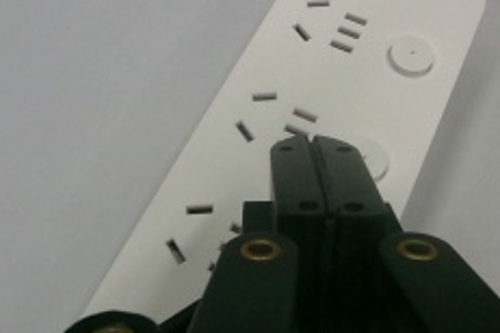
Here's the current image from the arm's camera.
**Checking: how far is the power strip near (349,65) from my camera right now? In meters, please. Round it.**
0.16

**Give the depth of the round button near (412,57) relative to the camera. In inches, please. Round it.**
6

